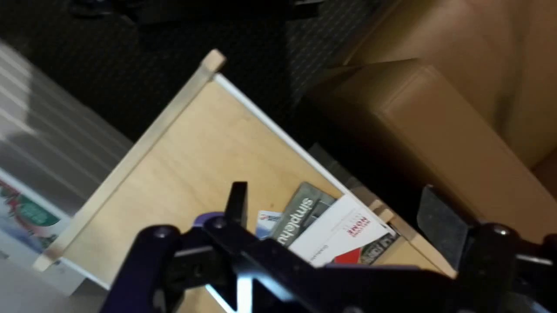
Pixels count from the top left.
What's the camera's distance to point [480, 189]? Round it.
50cm

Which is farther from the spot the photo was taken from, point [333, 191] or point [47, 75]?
Point [47, 75]

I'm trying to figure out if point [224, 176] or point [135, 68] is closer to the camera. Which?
Point [224, 176]

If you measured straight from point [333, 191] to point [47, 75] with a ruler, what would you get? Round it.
106cm

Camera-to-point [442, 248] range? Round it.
14cm

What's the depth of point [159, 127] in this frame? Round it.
43cm

